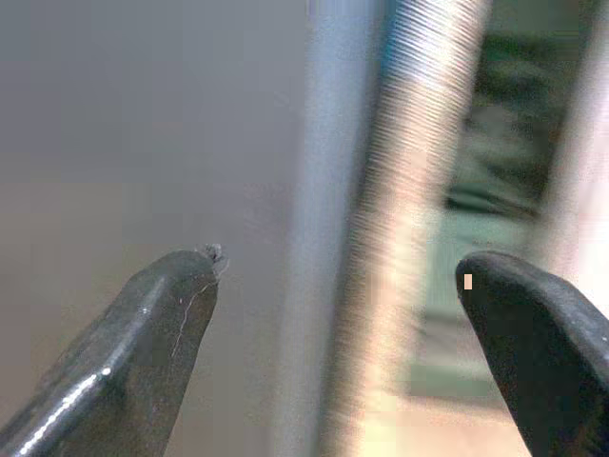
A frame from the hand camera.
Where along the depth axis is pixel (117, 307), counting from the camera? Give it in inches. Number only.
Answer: 2.6
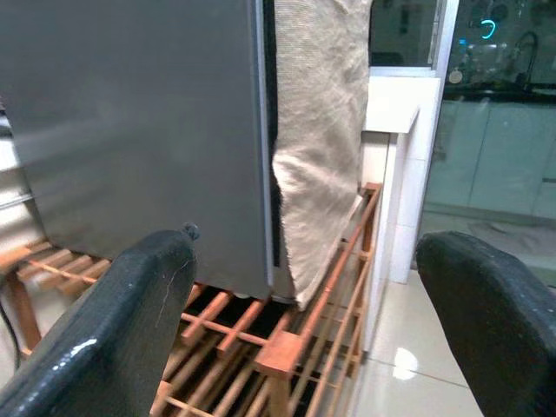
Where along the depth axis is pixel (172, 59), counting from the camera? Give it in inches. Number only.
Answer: 13.6
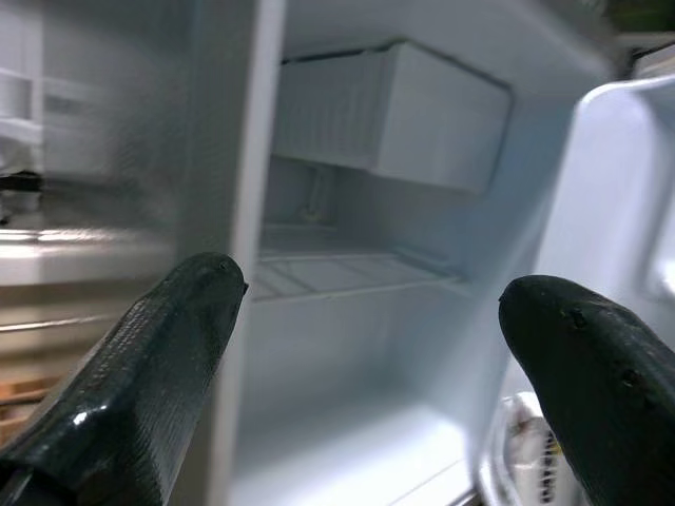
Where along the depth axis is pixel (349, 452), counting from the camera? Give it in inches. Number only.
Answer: 17.0
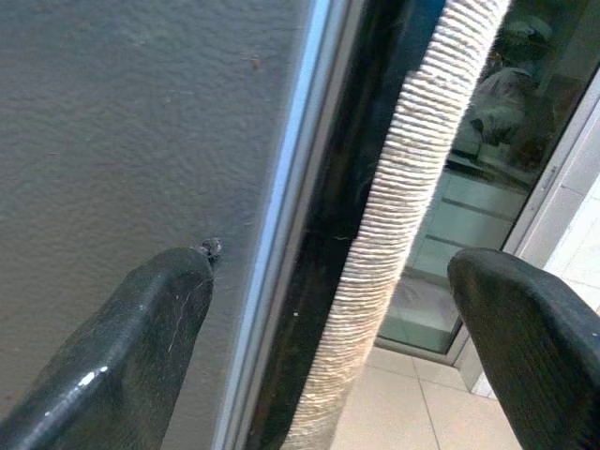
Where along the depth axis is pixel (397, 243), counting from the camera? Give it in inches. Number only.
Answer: 4.1
